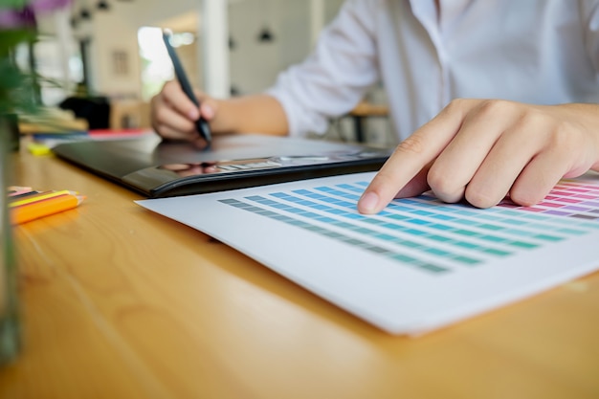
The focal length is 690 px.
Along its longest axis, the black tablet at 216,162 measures 34.0 cm.
